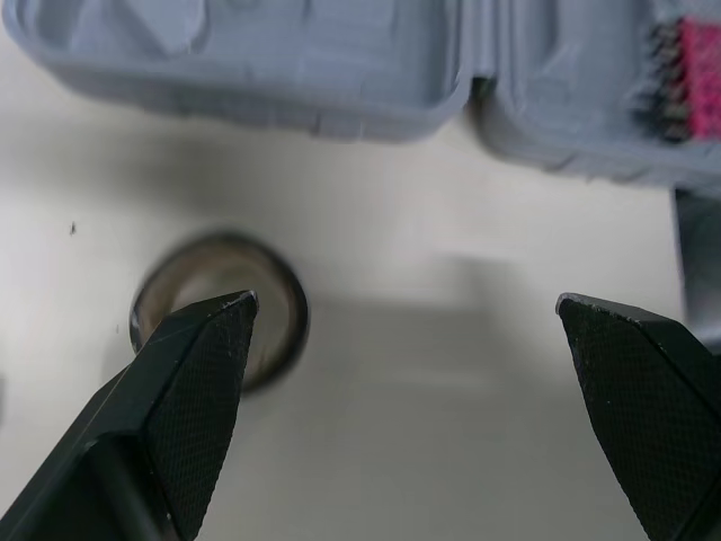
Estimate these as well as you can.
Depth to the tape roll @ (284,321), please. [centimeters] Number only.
11.4
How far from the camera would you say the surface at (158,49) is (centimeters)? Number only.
12.2
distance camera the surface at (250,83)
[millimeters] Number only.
114
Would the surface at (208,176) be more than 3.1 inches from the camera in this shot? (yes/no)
yes
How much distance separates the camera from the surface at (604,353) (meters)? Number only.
0.084
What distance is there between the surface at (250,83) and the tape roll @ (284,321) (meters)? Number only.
0.062
